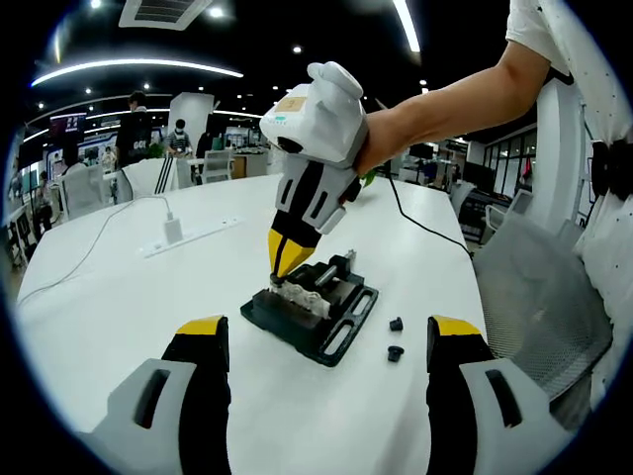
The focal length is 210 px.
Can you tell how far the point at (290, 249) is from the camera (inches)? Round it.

8 inches

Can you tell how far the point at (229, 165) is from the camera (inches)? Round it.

121 inches

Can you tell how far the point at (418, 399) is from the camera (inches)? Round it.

5 inches

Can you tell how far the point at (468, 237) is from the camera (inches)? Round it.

97 inches

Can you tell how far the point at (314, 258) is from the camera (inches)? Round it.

15 inches

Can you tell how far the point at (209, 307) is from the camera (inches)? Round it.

9 inches

